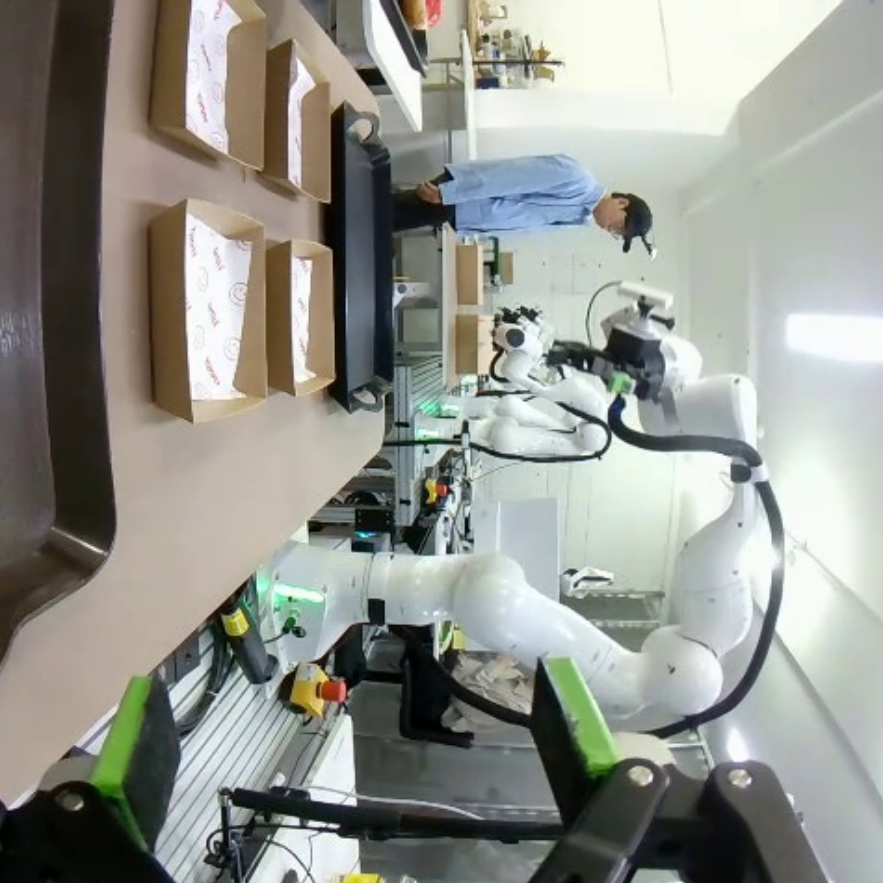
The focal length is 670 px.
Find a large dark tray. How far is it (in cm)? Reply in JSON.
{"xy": [357, 212], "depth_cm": 85.4}
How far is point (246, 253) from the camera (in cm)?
52.4
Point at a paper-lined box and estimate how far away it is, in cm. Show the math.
Pixel: (205, 296)
Endpoints: (206, 203), (209, 420)
Size in pixels = √((209 - 206)² + (420 - 203)²) = 217 px
Physical size ≈ 15.7 cm
Depth = focal length · physical size / size in pixels = 670 · 15.7 / 217 = 48.5 cm
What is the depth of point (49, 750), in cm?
30.9
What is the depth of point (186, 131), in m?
0.407
